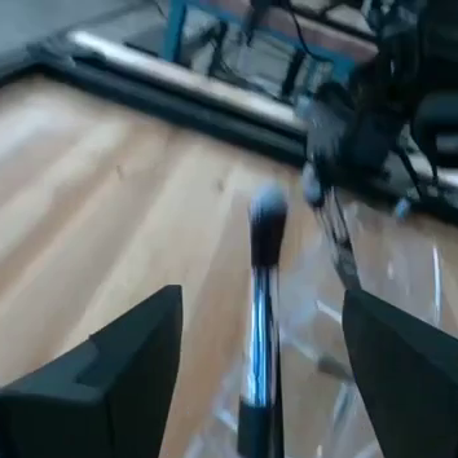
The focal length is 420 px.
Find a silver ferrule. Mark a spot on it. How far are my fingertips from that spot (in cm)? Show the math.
Where the fingertips would meet: at (271, 310), depth ≈ 11.0 cm
Silver ferrule: at (260, 375), depth ≈ 14.1 cm
Ahead = object depth - fingertip depth = 14.1 - 11.0 = 3.1 cm
Right of the fingertips ≈ -0.1 cm
Down from the fingertips ≈ 2.8 cm
Straight-line distance = √(ahead² + right² + down²) = √(3.1² + (-0.1)² + 2.8²) = 4.2 cm
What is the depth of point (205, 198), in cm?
36.1
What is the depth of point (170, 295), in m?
0.10
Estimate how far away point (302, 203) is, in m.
0.40
